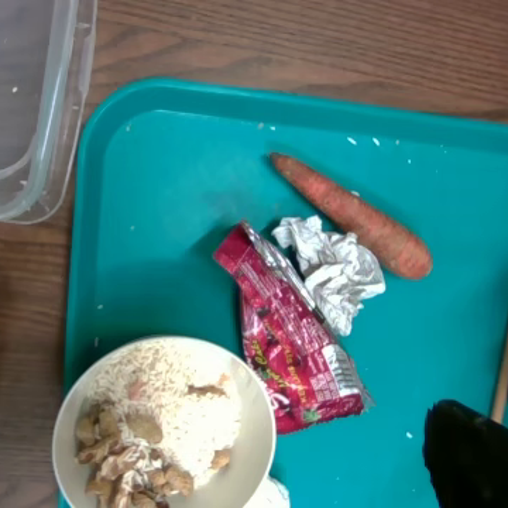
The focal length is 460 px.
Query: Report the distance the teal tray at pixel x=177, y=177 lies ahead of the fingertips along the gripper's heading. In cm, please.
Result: 20.0 cm along the approach axis.
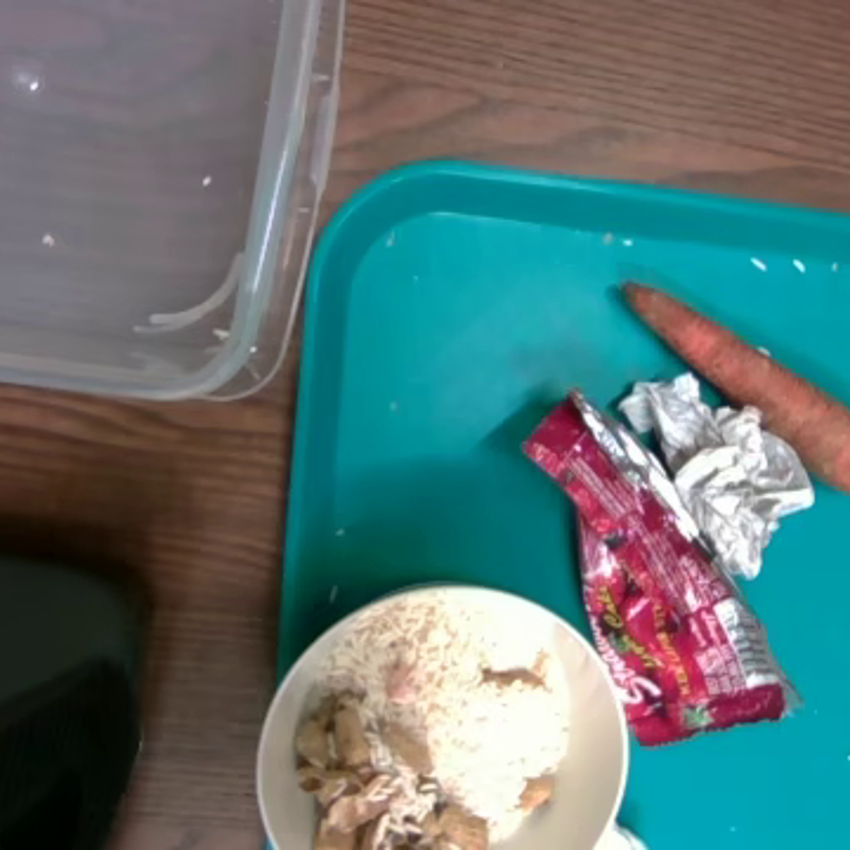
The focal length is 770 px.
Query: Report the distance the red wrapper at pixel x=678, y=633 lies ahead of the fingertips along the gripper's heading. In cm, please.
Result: 14.2 cm along the approach axis.
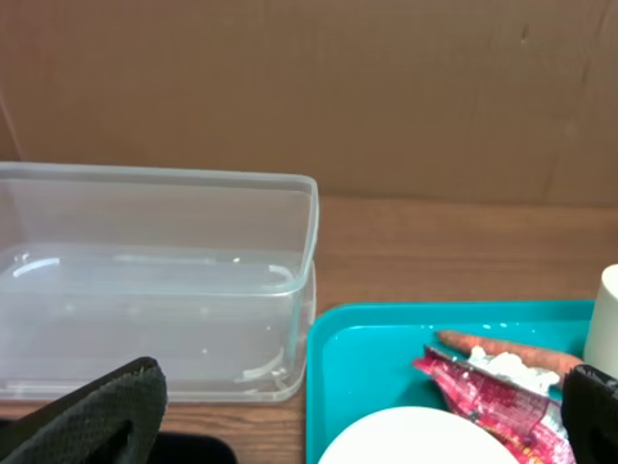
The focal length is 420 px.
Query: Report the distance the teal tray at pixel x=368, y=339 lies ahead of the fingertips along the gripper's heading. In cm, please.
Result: 22.2 cm along the approach axis.
